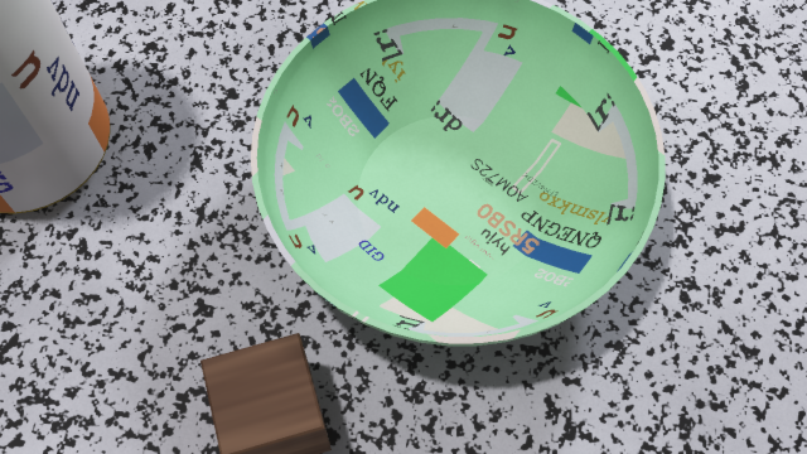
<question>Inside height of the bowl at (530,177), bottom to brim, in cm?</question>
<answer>3.0</answer>
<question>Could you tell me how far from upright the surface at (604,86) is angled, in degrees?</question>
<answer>31</answer>
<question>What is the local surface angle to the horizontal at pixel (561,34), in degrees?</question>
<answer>67</answer>
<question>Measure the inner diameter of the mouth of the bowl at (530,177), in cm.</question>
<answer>11.0</answer>
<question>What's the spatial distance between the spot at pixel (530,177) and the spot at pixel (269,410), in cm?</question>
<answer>10.9</answer>
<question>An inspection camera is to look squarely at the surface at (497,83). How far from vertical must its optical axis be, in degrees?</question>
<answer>38</answer>
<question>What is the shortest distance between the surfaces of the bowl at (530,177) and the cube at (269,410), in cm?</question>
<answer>1.1</answer>
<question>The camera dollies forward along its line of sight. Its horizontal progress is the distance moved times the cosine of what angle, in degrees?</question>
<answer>65</answer>
